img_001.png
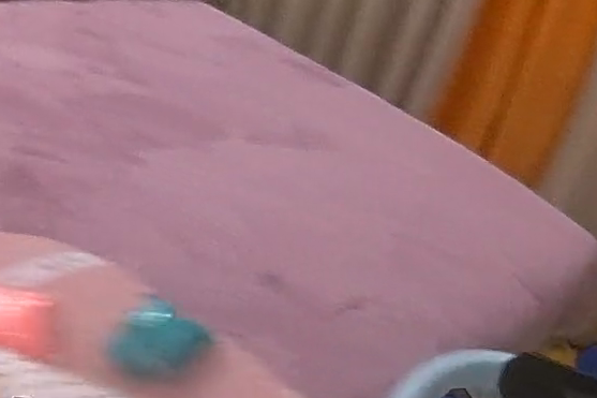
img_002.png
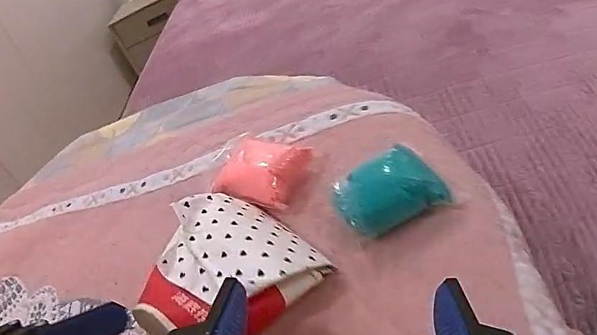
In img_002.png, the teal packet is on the right.
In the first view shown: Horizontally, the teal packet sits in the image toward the left.
